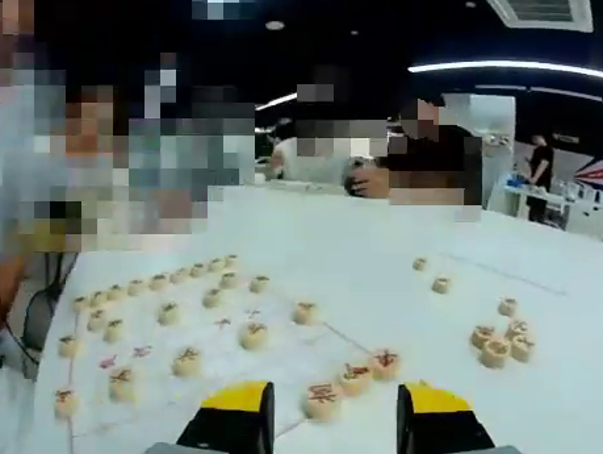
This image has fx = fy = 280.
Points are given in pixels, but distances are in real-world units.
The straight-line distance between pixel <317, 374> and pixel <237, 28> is 3936 mm.
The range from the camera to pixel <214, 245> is 499 mm.
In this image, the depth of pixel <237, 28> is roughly 2878 mm.
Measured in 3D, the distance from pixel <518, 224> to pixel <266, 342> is 799 mm.
